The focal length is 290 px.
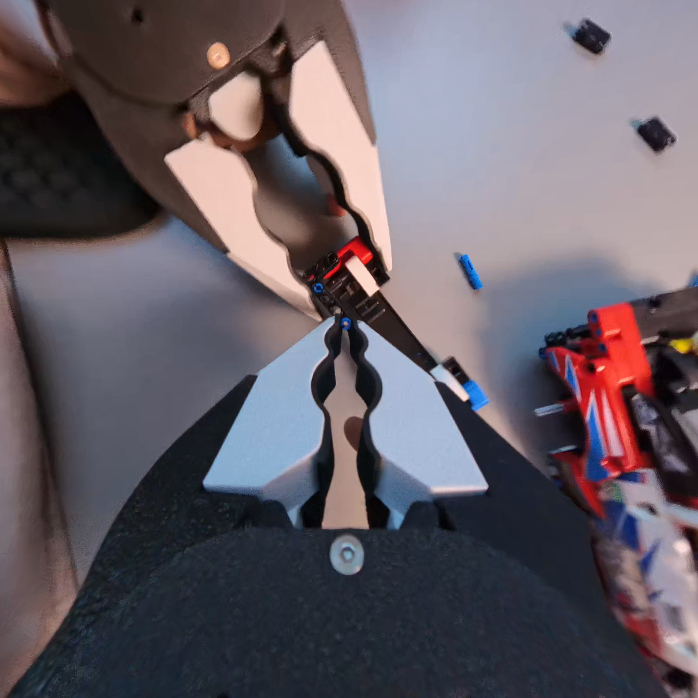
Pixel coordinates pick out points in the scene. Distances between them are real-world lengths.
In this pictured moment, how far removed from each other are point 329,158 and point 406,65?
0.134m

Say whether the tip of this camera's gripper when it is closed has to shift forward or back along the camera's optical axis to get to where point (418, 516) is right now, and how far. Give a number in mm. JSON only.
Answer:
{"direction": "back", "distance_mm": 95}

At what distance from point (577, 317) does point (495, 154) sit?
0.395ft

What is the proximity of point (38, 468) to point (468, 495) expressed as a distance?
0.234 metres

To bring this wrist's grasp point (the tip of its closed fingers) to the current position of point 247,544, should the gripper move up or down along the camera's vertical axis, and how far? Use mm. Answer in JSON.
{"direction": "down", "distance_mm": 48}

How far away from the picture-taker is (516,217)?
0.634 ft

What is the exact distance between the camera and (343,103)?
0.122 m

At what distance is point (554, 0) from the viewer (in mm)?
200

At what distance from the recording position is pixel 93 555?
181 mm

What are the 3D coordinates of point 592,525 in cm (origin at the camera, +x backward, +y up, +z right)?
(-17.1, -10.3, 14.2)

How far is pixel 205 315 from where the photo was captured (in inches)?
7.43

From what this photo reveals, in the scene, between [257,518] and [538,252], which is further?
[538,252]

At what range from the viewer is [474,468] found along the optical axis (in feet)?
0.223

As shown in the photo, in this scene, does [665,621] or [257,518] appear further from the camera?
[665,621]

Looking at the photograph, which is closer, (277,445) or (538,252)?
(277,445)

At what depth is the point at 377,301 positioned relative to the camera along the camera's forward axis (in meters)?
0.182

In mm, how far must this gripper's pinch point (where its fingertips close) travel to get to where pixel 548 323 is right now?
134

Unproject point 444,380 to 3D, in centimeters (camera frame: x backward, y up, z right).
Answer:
(-16.3, -1.8, 5.3)

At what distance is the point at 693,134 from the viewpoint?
7.73 inches

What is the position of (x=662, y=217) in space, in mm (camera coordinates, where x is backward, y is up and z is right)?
(-193, 87, 207)

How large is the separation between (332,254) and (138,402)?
153mm

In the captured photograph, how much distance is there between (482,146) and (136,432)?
29.2 centimetres

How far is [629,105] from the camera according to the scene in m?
0.197

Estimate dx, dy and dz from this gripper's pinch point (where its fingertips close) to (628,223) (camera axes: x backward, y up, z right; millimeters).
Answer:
(-41, 68, 185)

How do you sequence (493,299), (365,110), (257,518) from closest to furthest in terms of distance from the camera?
(257,518) < (365,110) < (493,299)

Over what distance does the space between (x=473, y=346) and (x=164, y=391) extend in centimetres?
20.0

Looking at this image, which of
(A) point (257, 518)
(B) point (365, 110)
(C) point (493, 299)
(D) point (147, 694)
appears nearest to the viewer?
(D) point (147, 694)
